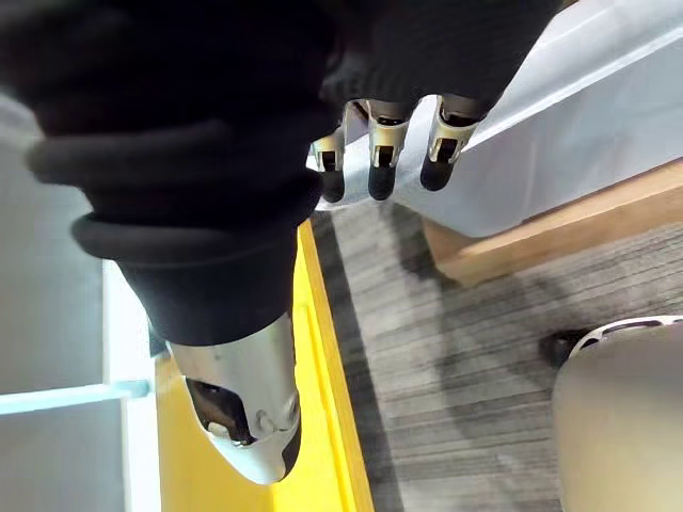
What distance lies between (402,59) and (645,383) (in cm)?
16.5

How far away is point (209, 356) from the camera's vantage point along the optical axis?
0.234 feet

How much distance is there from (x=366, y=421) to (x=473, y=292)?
1.128 feet

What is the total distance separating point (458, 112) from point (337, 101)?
0.07 metres

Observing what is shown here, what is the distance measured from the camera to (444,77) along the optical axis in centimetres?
7.5

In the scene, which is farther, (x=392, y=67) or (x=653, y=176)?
(x=653, y=176)

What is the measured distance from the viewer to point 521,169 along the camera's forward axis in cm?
28.2

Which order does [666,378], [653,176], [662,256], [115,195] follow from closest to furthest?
[115,195]
[666,378]
[653,176]
[662,256]

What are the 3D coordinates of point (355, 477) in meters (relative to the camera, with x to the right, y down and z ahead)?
(0.033, 0.306, 0.475)

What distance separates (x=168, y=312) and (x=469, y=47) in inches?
3.22

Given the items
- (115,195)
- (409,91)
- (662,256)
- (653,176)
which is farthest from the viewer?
(662,256)

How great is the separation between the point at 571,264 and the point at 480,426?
0.32m

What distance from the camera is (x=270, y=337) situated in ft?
0.26

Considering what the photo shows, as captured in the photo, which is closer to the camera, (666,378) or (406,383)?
(666,378)

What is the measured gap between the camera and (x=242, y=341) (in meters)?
0.07

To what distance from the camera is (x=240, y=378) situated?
8.1 centimetres

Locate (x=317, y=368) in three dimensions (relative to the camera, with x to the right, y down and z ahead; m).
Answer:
(-0.026, 0.160, 0.519)

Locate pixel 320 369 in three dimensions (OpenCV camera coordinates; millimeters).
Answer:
(-20, 163, 521)

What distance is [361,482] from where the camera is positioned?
48.6 centimetres

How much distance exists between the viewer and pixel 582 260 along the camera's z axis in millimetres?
531

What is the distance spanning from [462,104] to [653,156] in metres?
0.35

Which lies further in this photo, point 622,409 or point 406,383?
point 406,383

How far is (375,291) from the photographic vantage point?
2.355ft
